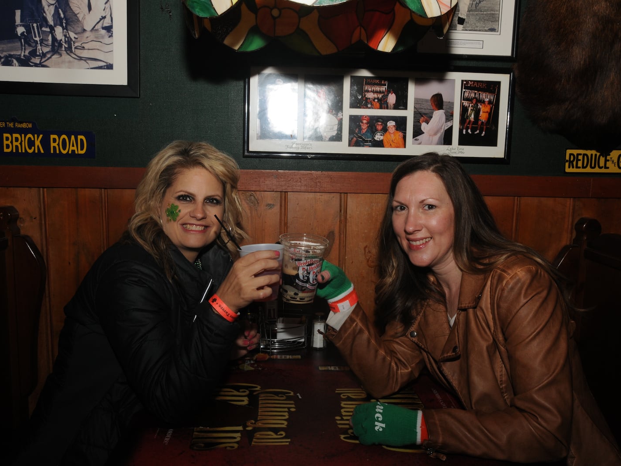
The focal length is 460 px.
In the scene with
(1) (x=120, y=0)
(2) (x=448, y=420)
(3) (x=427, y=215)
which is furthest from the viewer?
(1) (x=120, y=0)

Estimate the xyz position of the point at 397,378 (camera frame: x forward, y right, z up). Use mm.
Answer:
(1721, 324, -540)

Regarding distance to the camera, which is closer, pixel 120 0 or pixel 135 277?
pixel 135 277

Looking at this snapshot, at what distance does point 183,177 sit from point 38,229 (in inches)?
39.4

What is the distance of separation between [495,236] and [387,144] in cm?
86

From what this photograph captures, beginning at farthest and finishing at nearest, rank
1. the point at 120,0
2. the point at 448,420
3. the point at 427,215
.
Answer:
1. the point at 120,0
2. the point at 427,215
3. the point at 448,420

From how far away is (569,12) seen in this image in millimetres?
2247

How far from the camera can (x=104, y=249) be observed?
92.1 inches

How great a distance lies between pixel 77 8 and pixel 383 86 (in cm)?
154

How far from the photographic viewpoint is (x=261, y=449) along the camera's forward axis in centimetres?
125

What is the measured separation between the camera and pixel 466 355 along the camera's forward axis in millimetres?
1629

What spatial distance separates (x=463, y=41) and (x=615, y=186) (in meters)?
1.12

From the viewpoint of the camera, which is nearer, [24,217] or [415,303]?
[415,303]

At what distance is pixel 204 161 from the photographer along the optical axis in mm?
1874

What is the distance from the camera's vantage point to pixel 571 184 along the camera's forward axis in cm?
247

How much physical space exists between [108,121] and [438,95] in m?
1.68

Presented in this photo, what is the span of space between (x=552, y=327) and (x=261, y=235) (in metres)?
1.42

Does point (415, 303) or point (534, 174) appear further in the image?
point (534, 174)

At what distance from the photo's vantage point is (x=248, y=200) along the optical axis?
2.37 m

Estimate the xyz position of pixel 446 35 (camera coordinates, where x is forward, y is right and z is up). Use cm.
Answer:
(235, 69, 100)

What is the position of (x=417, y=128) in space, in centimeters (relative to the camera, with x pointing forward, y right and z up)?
(239, 56, 54)

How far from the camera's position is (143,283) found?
154cm

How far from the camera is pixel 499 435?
1332mm
